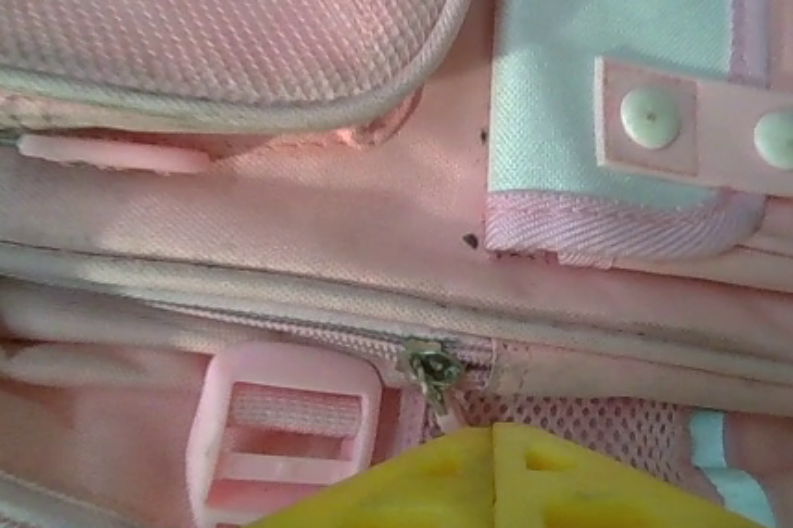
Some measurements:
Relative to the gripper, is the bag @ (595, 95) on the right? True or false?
true

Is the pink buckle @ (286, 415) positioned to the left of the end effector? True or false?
true

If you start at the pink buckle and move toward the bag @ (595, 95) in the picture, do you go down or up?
up

